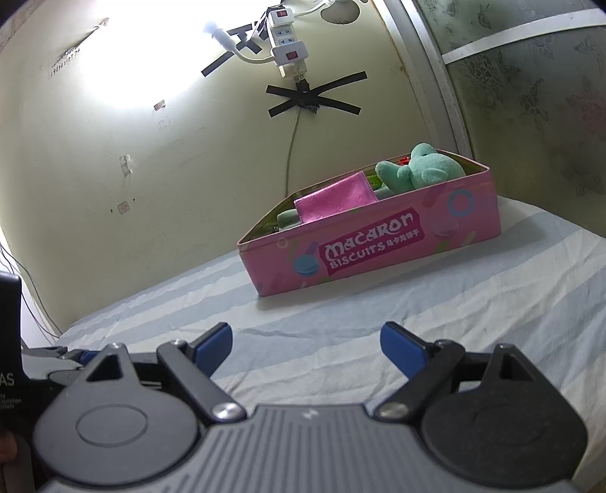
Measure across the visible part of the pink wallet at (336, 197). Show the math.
Real span ≈ 9.8 cm
Edge pixels: (298, 212), (369, 186)
Span in the image = √((369 − 298)² + (212 − 186)²) = 76 px
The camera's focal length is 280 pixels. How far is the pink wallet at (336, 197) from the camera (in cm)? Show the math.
Distance from the camera = focal length × real span / span in the image = 280 × 9.8 / 76 = 36.1 cm
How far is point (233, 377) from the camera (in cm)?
23.4
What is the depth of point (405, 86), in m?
0.56
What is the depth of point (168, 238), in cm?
62.1
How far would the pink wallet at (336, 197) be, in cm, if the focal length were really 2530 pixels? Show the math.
Distance from the camera = focal length × real span / span in the image = 2530 × 9.8 / 76 = 326.2 cm
